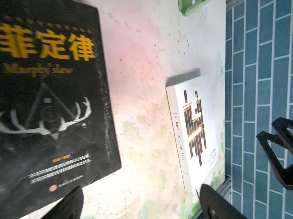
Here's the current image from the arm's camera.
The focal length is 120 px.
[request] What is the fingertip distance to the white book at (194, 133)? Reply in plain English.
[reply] The distance from the fingertips to the white book at (194, 133) is 28.1 cm.
